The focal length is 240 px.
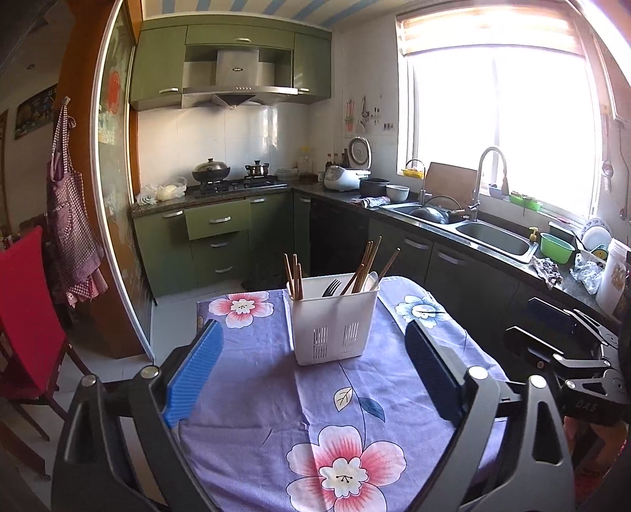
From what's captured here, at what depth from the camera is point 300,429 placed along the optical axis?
29.6 cm

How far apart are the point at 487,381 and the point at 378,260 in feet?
3.93

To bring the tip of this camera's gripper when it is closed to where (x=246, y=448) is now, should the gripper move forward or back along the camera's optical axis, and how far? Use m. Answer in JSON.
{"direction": "forward", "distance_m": 0.129}

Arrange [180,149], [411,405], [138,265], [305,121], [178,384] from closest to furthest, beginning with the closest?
[178,384], [411,405], [138,265], [180,149], [305,121]

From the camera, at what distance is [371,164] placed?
1.82 meters

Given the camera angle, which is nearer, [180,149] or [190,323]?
[190,323]

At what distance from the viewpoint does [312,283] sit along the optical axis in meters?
0.41

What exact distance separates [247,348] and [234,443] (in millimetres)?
212

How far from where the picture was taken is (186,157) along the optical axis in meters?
1.81

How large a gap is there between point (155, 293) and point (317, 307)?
1795 mm

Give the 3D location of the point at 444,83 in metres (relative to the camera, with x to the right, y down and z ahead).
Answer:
(0.899, -1.201, 1.163)

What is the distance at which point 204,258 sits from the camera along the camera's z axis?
1.72 meters

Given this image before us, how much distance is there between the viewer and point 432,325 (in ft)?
1.67

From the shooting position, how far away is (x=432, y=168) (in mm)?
1370

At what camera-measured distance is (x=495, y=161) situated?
3.424 ft

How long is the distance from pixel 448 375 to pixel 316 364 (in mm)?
385

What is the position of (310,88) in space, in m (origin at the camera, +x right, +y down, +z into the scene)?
(-0.030, -1.500, 1.760)

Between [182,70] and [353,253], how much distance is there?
1.85 m

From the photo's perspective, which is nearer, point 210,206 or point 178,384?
point 178,384

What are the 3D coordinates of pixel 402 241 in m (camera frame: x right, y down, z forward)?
(0.405, -0.075, 1.059)

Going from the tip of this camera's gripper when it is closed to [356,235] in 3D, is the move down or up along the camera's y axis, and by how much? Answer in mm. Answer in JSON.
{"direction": "up", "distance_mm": 160}

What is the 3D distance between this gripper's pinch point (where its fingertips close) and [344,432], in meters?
0.28

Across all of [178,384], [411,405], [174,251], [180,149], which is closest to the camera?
[178,384]

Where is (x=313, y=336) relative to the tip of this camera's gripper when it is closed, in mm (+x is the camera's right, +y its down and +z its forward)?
(0, 94, 255)

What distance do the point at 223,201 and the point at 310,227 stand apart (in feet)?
2.18

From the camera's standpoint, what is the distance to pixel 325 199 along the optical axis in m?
1.52

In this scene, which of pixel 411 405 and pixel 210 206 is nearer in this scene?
pixel 411 405
